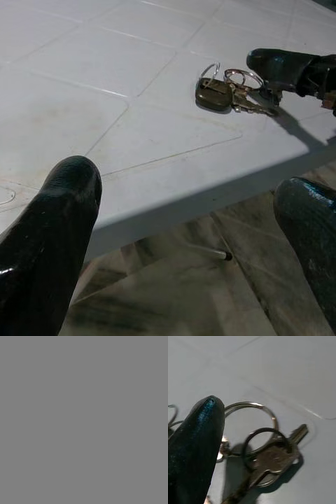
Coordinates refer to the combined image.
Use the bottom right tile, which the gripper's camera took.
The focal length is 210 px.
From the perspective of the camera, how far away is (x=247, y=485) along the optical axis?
0.342 feet

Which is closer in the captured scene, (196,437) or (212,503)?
(196,437)

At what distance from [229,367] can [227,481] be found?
3.84 inches

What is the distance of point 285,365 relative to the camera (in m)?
0.163

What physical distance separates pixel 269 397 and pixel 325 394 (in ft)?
0.122

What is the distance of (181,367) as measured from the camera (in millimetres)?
190

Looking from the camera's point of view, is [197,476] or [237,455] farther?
[237,455]

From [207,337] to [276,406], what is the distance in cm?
11.8

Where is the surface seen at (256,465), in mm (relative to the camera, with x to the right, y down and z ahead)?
(3, 23, 108)

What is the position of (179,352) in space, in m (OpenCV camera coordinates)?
(-0.068, -0.064, 0.206)

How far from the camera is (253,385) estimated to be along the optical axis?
0.511ft

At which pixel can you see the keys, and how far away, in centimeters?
(263, 459), 10.9 centimeters

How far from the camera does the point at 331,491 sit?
0.332 ft

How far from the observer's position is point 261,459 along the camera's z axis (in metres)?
0.109

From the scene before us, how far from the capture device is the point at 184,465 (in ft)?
0.211

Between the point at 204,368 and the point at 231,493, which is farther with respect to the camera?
the point at 204,368

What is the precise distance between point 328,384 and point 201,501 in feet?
0.362

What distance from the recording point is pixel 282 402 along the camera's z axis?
0.460 ft
